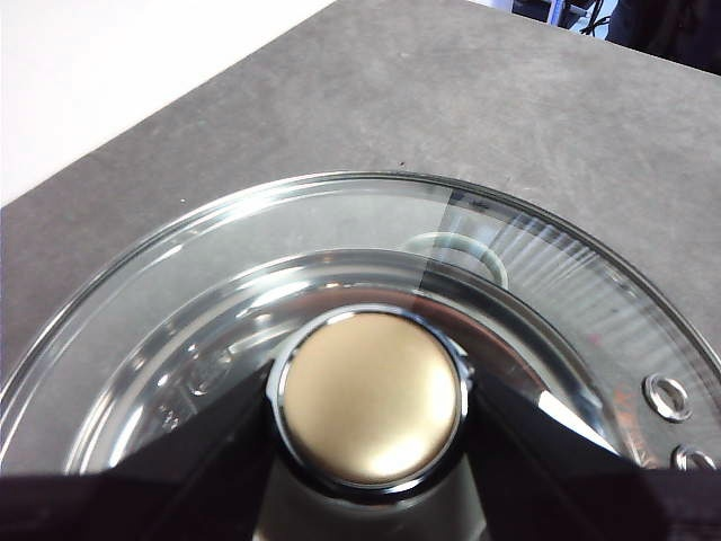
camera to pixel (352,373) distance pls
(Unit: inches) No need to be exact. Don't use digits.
four inches
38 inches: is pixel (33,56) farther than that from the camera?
no
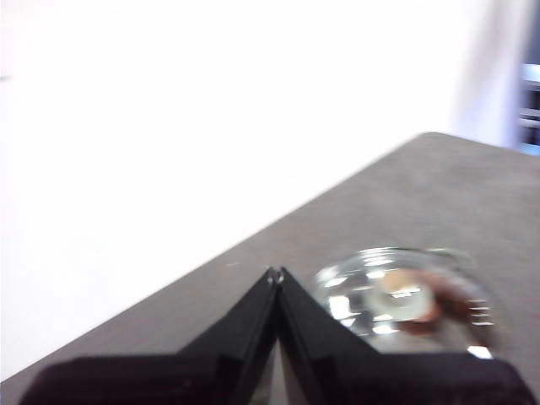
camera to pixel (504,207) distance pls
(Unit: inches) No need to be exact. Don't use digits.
thirty-two inches
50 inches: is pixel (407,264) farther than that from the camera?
no
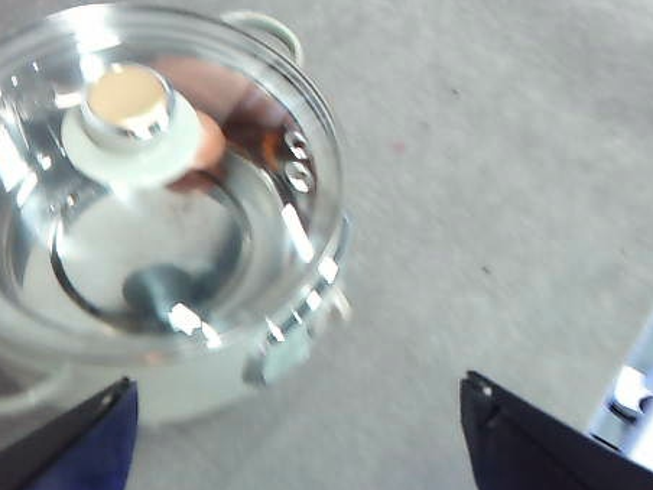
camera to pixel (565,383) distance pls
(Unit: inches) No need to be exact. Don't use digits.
twenty inches
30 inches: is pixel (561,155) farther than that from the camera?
no
